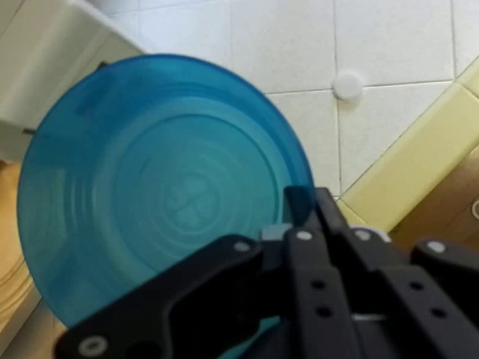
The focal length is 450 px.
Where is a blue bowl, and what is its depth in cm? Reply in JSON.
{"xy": [164, 158], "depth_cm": 17.9}
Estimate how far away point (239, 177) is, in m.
0.178
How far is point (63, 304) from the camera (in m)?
0.173
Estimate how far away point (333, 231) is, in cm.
13.5
